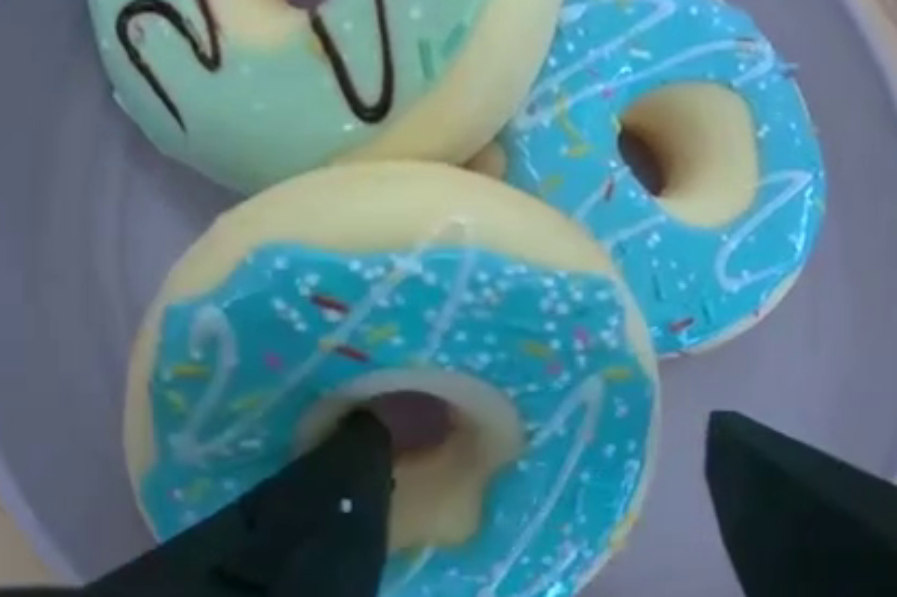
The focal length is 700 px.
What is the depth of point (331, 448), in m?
0.091
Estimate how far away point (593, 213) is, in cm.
12.8
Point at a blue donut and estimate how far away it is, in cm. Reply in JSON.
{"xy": [651, 35], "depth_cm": 13.6}
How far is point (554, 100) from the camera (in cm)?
12.7
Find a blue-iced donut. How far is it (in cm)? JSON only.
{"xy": [431, 288], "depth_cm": 9.0}
